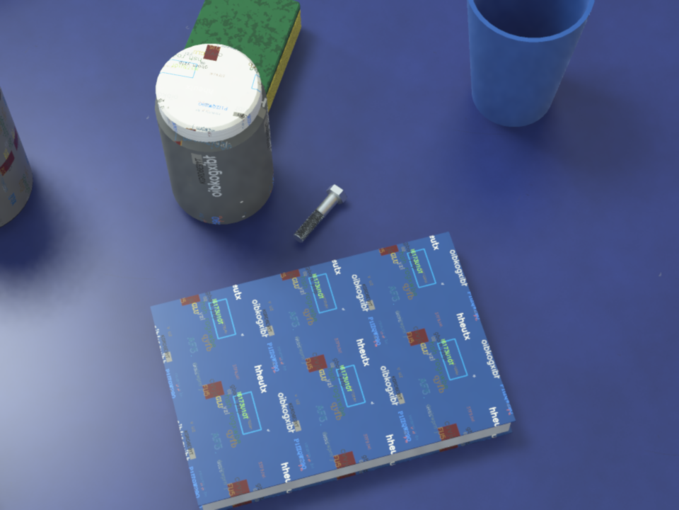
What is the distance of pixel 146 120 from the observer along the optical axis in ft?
3.270

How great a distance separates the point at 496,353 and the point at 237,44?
10.72 inches

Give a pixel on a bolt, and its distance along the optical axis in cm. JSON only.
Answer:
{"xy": [320, 212], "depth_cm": 95.2}

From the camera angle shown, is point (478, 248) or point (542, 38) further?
point (478, 248)

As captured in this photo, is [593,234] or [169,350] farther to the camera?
[593,234]

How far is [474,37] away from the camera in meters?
0.920

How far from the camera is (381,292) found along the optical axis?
0.914 metres

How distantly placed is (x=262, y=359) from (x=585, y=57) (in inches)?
12.59

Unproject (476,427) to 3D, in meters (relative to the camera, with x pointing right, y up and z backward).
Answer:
(0.081, -0.102, -0.873)

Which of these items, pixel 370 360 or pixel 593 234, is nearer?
pixel 370 360

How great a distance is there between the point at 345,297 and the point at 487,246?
0.344 ft

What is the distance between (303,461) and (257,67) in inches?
10.81

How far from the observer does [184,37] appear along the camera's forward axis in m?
1.028

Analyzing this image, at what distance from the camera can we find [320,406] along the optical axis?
0.880 metres

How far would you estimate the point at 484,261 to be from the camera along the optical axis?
94.6 centimetres

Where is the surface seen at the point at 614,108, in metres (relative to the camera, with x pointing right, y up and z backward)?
(0.187, 0.100, -0.999)

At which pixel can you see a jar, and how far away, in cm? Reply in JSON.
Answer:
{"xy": [215, 133], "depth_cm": 86.0}

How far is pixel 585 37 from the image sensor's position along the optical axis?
3.365 feet

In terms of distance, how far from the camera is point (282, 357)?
2.934 ft
